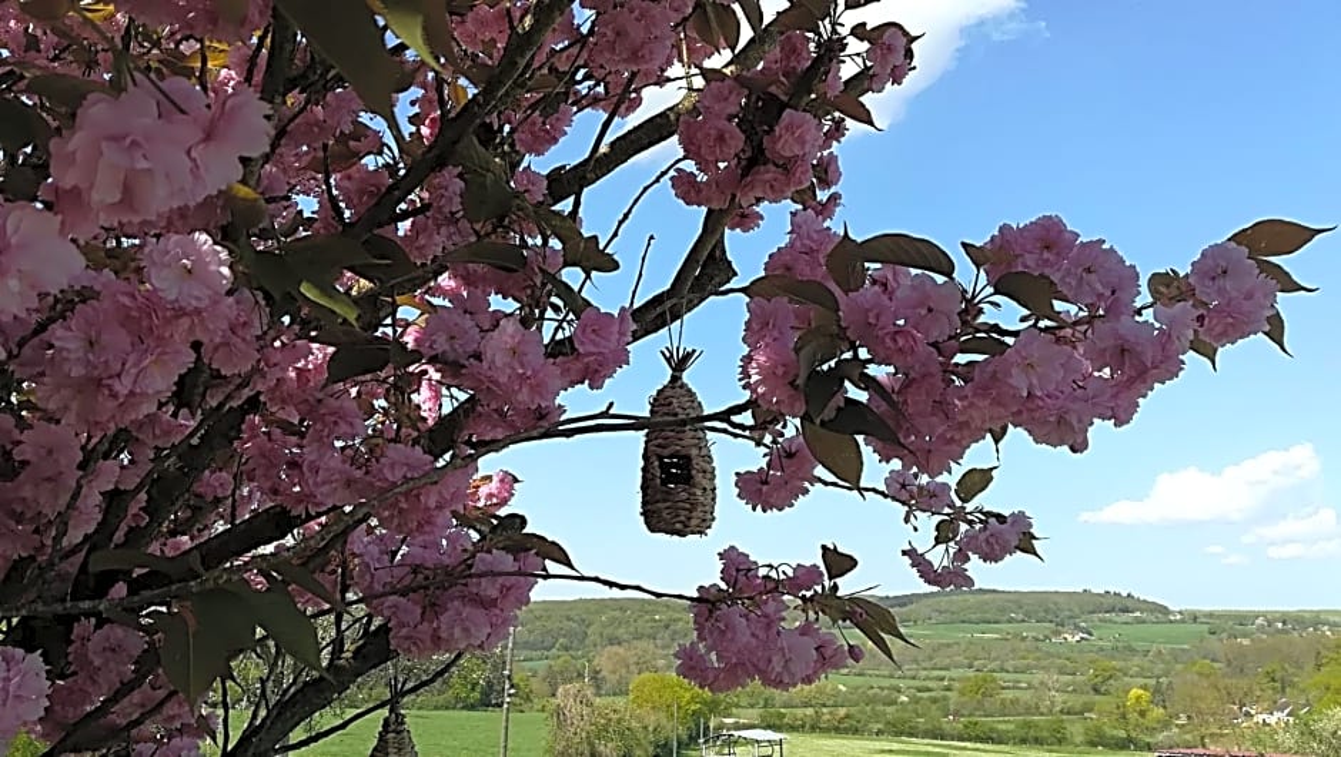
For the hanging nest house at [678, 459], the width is 0.09 meters.
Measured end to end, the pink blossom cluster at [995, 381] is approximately 0.49 meters.
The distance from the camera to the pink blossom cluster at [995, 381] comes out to 1.60 meters.
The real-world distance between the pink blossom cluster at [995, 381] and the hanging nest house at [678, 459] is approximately 0.73 meters.
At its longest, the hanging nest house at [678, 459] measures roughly 0.24 meters.
